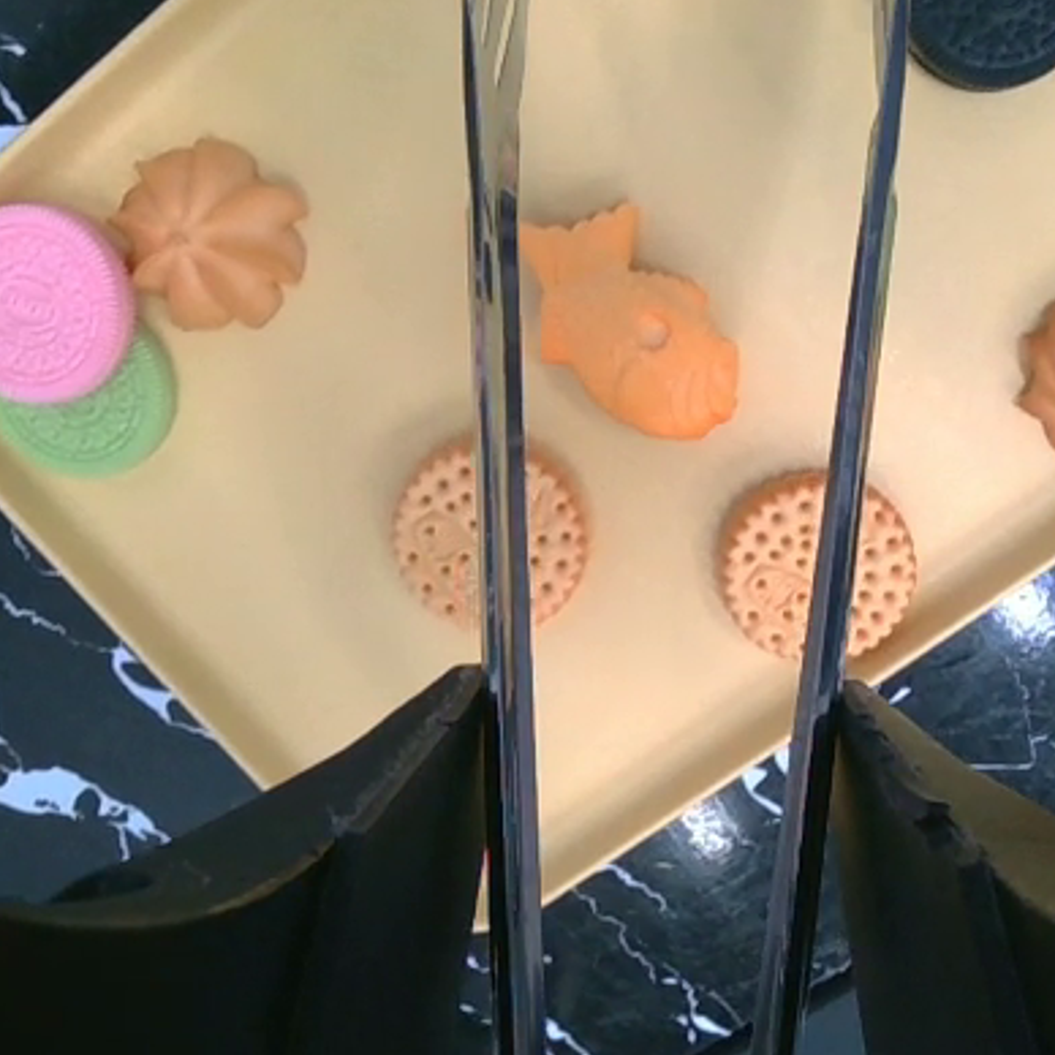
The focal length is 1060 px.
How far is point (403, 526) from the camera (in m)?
0.256
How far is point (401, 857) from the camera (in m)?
0.096
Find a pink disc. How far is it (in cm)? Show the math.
Position in the image: (33, 284)
Endpoints: (38, 205), (38, 403)
Apparent size = 403 − 205 = 198 px
Physical size ≈ 4.4 cm
Depth = focal length × physical size ÷ apparent size = 1060 × 4.4 ÷ 198 = 23.6 cm
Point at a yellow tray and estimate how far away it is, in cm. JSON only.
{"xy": [700, 63], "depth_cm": 23.8}
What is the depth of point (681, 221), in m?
0.248
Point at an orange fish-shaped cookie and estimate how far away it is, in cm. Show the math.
Position in the image: (632, 330)
Endpoints: (546, 229), (708, 430)
Apparent size = √((708 − 546)² + (430 − 229)²) = 258 px
Physical size ≈ 5.8 cm
Depth = focal length × physical size ÷ apparent size = 1060 × 5.8 ÷ 258 = 23.8 cm
